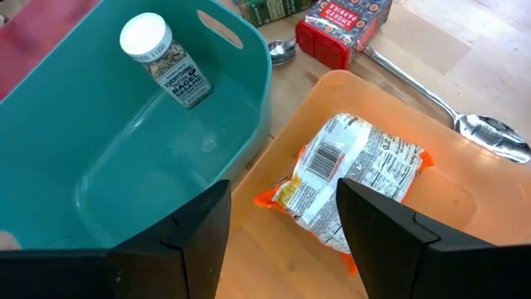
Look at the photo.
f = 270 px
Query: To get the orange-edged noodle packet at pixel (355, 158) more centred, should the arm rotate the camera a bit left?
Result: no
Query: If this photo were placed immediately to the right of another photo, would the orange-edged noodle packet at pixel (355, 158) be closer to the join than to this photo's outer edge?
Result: no
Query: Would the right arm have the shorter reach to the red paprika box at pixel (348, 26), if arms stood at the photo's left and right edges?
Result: yes
